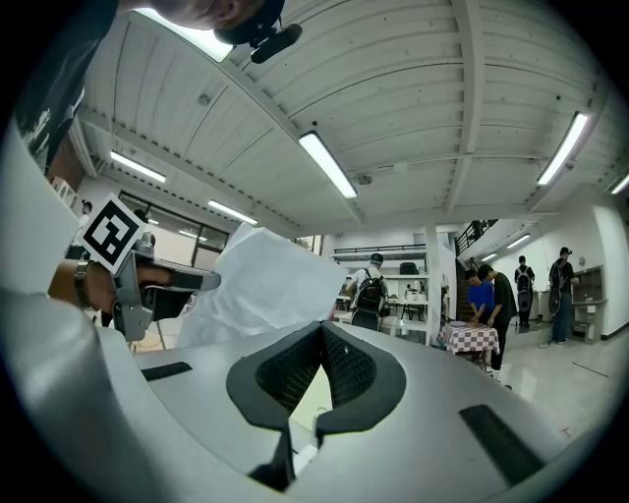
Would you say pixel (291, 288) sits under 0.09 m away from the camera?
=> No.
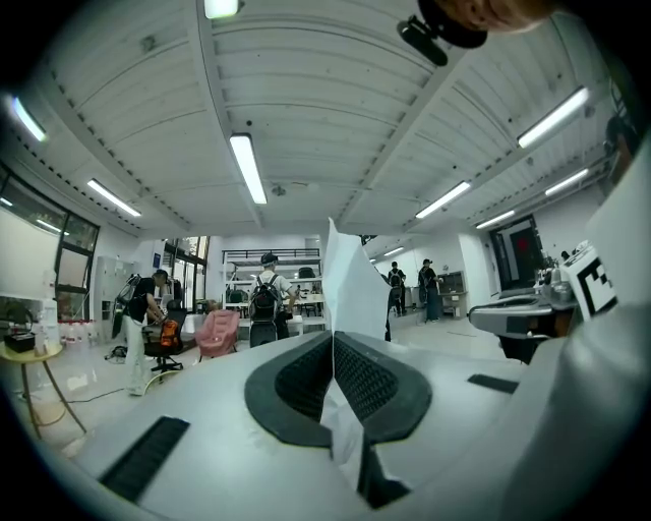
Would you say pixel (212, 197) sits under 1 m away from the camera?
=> No.
